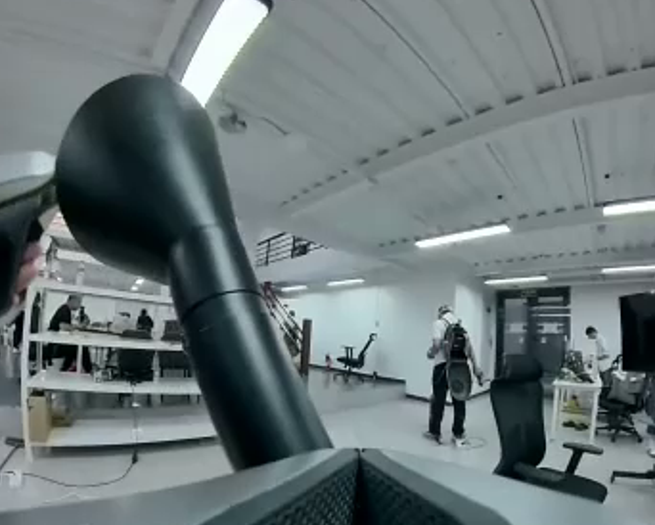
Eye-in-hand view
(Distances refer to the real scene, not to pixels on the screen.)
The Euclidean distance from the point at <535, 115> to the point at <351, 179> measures 1.84 meters.
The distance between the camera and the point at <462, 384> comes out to 2.92 meters.
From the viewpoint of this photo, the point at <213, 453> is 2.46 meters away.
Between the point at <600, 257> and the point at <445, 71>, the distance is 4.59 meters.
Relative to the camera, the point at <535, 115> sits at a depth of 1.68 meters.
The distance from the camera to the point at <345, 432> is 3.34 meters.
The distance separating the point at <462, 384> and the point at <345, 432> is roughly 1.61 meters.
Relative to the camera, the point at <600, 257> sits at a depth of 3.86 meters.
